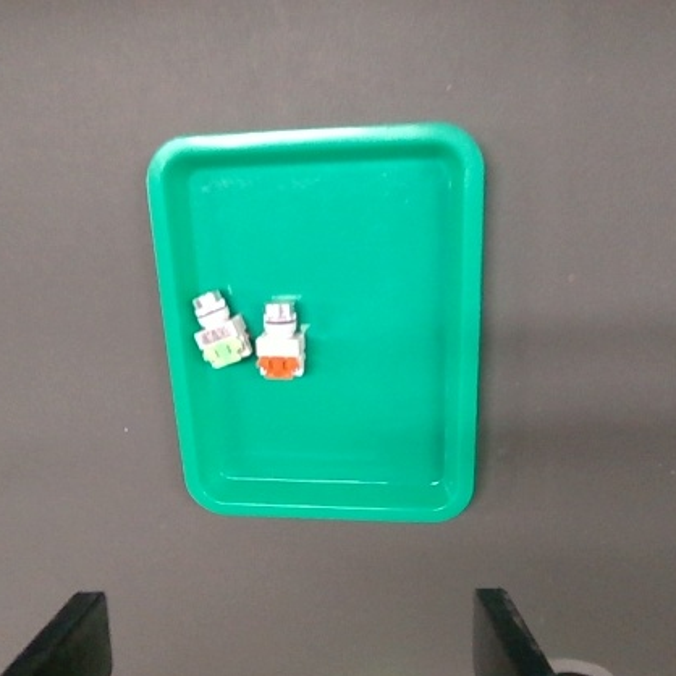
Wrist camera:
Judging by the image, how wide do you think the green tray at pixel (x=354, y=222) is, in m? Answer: 0.265
